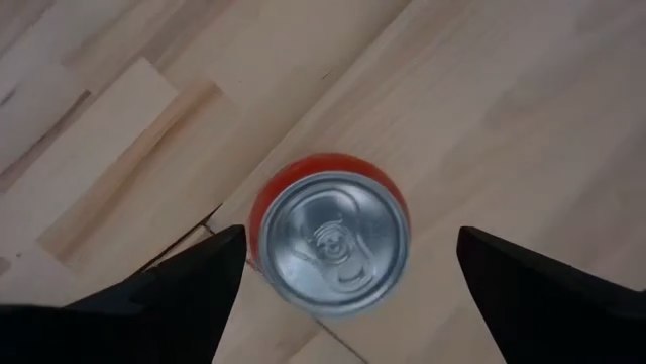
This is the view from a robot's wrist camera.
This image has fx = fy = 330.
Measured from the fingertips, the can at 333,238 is 1 cm away.
